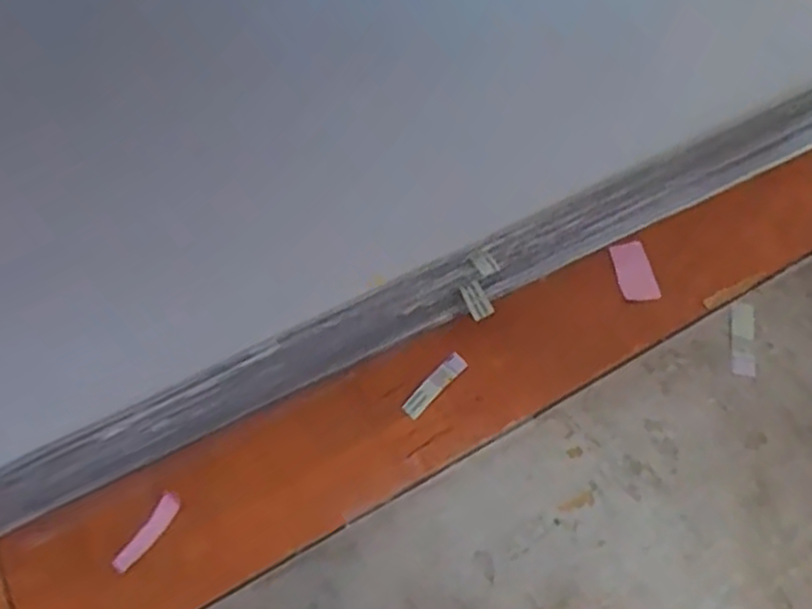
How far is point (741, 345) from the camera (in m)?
0.349
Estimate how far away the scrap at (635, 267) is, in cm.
37.4
